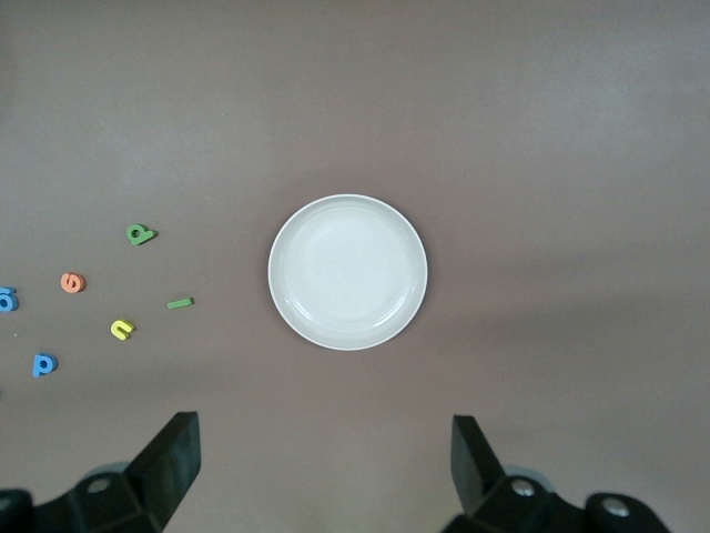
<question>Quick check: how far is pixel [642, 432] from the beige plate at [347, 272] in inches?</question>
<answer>Approximately 18.6 inches.</answer>
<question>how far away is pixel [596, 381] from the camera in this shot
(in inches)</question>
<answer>23.0 inches.</answer>
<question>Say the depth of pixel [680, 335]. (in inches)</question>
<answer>22.5 inches from the camera.</answer>
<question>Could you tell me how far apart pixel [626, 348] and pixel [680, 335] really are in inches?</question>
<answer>I get 2.9 inches.</answer>
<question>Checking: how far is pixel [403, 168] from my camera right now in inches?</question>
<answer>Somewhere near 21.0 inches.</answer>
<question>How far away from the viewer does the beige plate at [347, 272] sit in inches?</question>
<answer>21.8 inches or so.</answer>
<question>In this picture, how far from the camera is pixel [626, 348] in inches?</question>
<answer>Pixel [626, 348] sits about 22.6 inches away.</answer>
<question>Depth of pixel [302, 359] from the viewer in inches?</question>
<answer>I'd estimate 22.9 inches.</answer>
